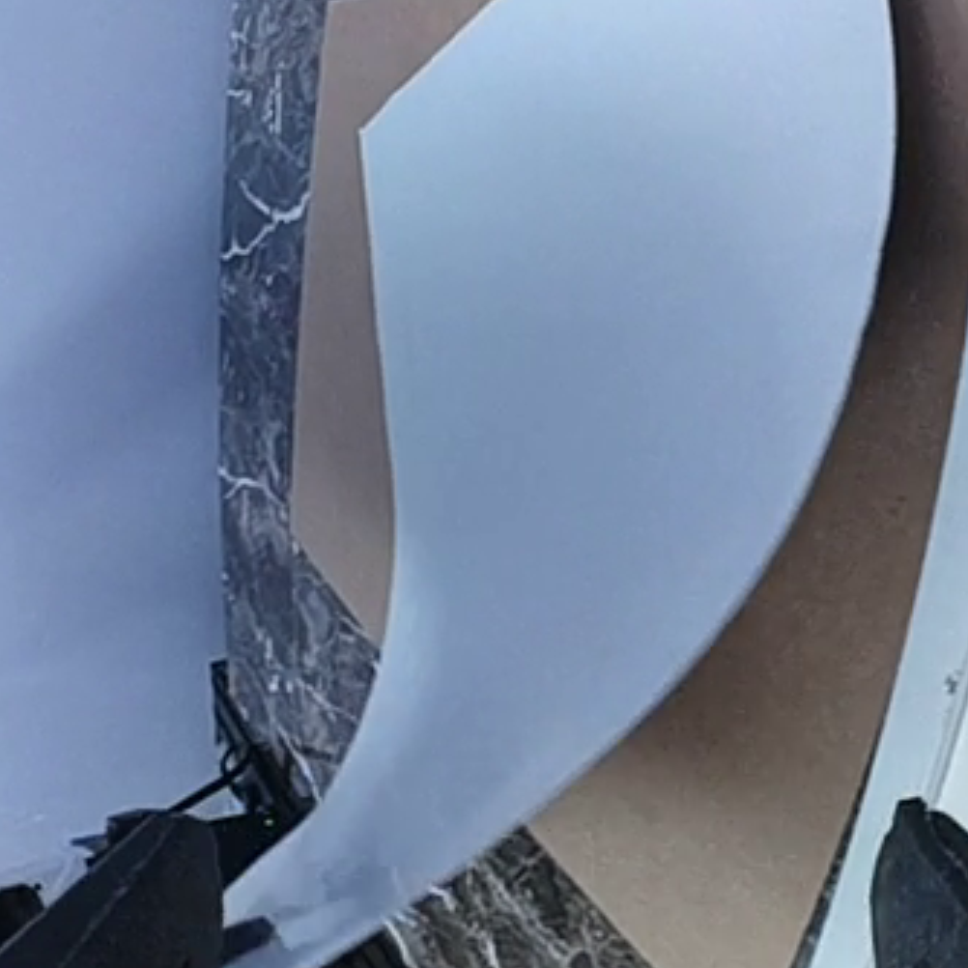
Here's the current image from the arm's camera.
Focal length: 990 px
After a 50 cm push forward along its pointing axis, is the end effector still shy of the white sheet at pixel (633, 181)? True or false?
False
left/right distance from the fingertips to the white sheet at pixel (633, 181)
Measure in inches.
Right 0.9 in
